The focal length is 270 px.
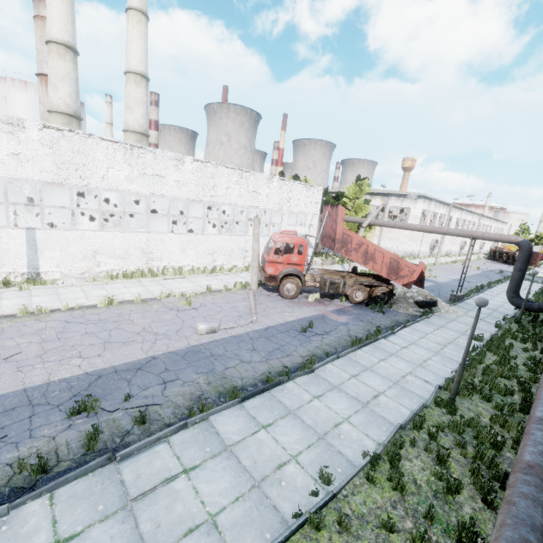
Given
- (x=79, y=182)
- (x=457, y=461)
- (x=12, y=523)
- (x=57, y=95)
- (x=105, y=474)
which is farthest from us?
(x=57, y=95)

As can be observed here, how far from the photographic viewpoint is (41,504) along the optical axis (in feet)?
14.8

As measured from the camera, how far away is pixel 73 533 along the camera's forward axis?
4178 millimetres

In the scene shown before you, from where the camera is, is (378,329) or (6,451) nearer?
(6,451)

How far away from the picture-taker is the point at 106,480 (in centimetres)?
501

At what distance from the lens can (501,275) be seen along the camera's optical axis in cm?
3874

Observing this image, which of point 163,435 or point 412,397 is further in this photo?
point 412,397

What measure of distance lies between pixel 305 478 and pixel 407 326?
1117 cm

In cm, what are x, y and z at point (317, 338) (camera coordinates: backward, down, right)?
(-1185, 291, 198)

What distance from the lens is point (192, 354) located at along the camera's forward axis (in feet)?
31.1

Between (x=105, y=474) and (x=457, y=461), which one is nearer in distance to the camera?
(x=105, y=474)

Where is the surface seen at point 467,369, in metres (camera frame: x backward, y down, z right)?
(-10.52, 3.75, 7.48)

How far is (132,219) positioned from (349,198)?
1036 inches

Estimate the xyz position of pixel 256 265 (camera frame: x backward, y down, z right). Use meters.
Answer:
(-17.26, -0.35, -0.95)

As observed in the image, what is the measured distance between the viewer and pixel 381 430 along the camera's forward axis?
7.09 m

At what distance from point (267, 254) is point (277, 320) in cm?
449

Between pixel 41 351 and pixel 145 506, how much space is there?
21.5 feet

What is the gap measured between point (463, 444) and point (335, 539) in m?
4.26

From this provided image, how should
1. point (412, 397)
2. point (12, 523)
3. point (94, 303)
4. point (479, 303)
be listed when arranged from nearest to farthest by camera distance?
1. point (12, 523)
2. point (479, 303)
3. point (412, 397)
4. point (94, 303)

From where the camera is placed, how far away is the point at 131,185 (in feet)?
54.7

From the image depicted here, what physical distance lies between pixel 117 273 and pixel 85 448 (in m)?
12.8

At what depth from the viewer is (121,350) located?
30.0ft

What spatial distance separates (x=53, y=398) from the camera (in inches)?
267
